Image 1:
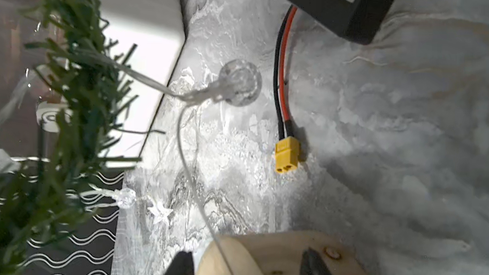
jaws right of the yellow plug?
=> No
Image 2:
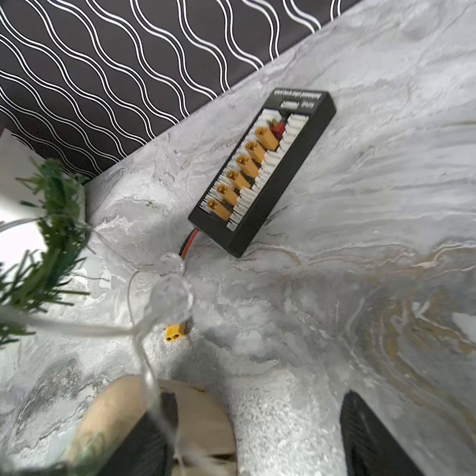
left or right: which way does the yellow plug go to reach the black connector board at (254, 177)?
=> Right
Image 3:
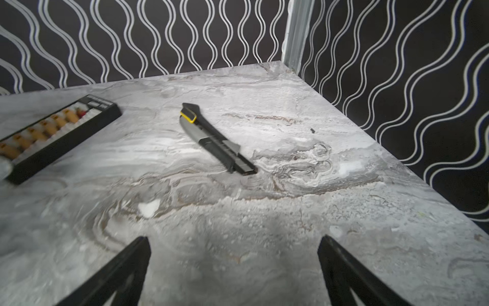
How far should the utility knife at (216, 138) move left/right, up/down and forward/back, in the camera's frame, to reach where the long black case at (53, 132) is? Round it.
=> Left by 21 centimetres; up by 1 centimetre; forward by 1 centimetre
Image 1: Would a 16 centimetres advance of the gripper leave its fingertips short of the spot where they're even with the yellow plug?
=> No
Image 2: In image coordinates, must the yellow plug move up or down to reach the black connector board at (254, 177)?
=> Up
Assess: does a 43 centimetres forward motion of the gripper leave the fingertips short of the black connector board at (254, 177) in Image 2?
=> No
